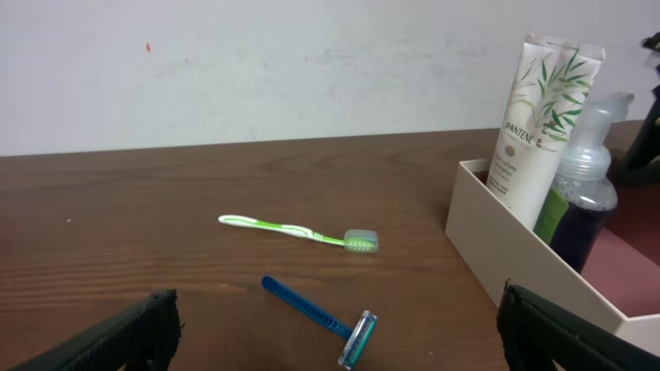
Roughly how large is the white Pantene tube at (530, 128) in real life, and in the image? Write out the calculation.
Real size ≈ 12.7 cm
Edge pixels: (501, 200), (567, 42)
Apparent size = √((567 − 501)² + (200 − 42)²) = 171 px
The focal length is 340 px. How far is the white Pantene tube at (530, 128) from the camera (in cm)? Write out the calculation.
Distance from the camera = focal length × real size ÷ apparent size = 340 × 12.7 ÷ 171 = 25.3 cm
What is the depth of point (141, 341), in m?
0.08
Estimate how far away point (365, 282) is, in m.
0.32
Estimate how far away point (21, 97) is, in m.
0.52
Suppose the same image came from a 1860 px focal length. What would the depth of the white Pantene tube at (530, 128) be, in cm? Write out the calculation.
Distance from the camera = focal length × real size ÷ apparent size = 1860 × 12.7 ÷ 171 = 138.1 cm
